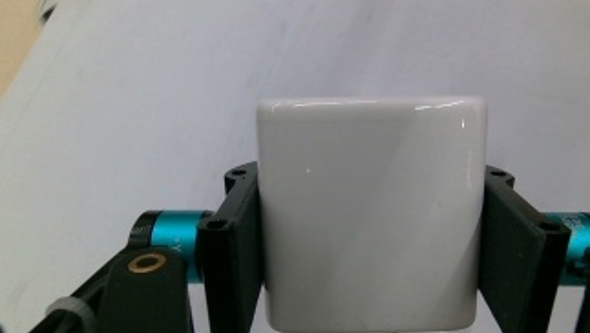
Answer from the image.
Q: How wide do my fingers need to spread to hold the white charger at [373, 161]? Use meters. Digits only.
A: 0.045
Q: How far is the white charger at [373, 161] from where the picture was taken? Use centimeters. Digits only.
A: 8.0
